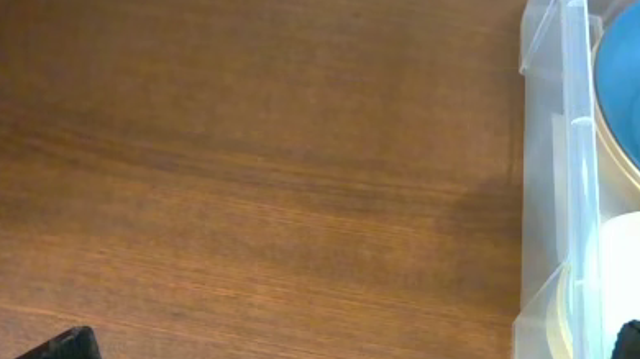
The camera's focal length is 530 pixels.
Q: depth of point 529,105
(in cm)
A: 39.6 cm
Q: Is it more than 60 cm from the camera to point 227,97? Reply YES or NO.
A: NO
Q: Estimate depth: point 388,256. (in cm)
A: 35.3 cm
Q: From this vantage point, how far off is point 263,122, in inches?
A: 15.8 in
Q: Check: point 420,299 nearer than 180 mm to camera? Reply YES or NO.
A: NO
